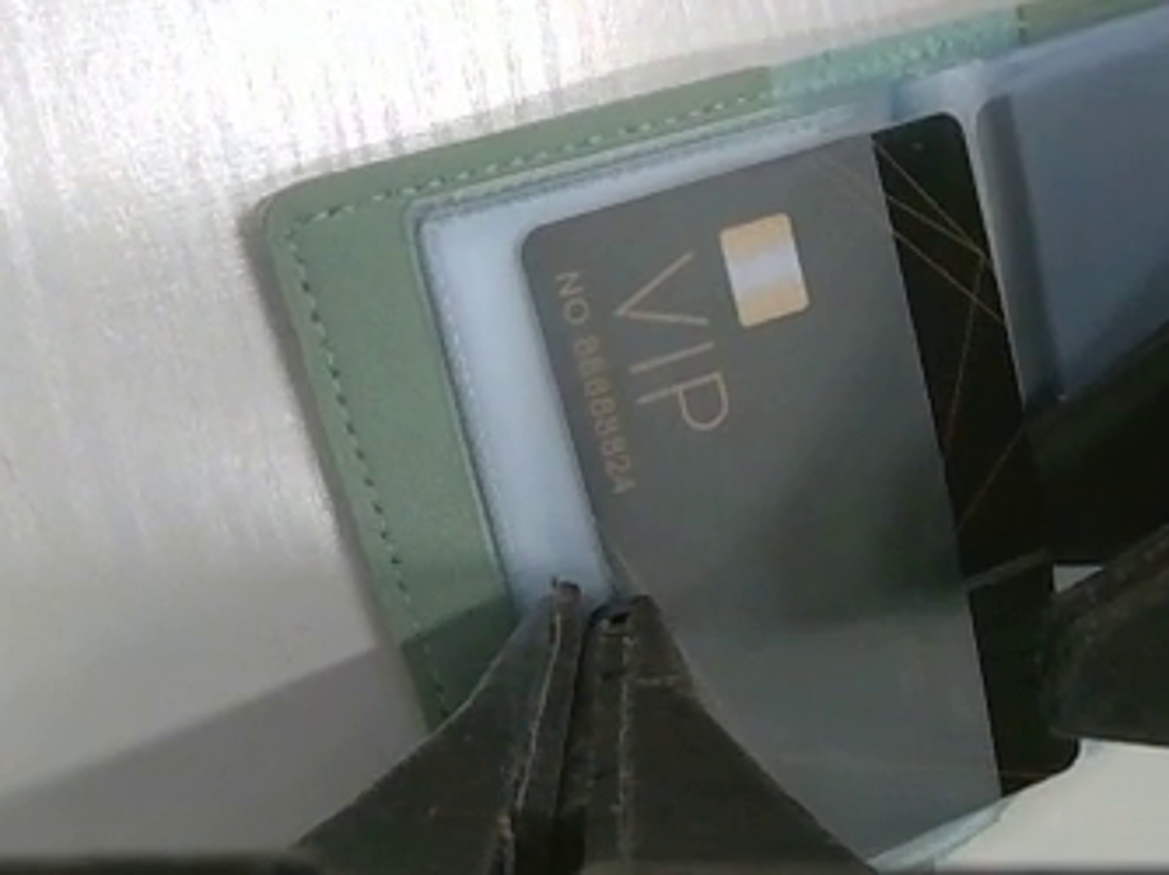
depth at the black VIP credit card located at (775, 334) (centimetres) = 16
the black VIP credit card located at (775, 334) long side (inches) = 3
